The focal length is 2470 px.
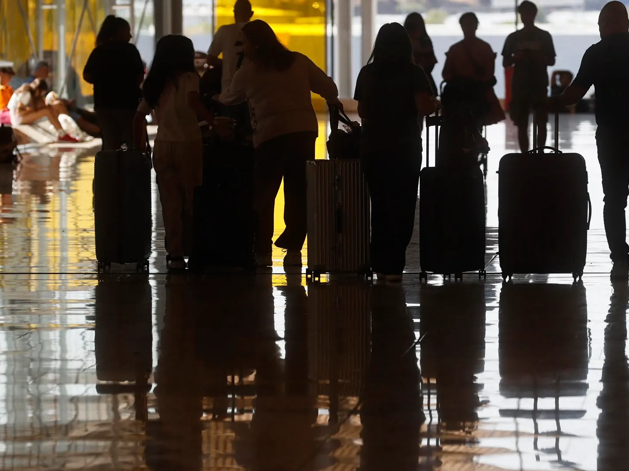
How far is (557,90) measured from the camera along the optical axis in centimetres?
5577

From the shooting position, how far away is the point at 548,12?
76.4 meters

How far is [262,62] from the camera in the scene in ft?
45.7

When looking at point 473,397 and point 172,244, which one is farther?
point 172,244

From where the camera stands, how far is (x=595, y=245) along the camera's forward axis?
16579 mm

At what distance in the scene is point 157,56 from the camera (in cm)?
1401

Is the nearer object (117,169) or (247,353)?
(247,353)

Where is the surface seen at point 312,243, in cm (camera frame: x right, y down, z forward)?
(-1, 4, 1378)

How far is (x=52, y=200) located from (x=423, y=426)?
14.8m

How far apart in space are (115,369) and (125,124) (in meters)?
10.3

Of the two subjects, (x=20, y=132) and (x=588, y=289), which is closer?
(x=588, y=289)

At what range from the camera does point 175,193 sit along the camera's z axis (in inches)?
561

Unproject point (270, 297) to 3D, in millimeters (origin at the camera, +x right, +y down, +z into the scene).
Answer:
(-228, 318, 12720)

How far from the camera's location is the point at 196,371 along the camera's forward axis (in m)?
9.40

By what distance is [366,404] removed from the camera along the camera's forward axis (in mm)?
8394

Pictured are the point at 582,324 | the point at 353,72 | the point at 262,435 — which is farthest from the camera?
the point at 353,72

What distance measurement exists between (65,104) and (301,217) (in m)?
26.1

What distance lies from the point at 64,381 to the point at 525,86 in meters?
17.9

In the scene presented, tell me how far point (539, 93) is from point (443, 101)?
4483 millimetres

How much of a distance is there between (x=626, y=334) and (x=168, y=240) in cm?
447

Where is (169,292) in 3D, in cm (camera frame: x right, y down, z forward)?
(-77, 30, 1311)

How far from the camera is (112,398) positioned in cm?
858

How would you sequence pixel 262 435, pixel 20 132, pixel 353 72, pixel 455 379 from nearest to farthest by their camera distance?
pixel 262 435 → pixel 455 379 → pixel 20 132 → pixel 353 72
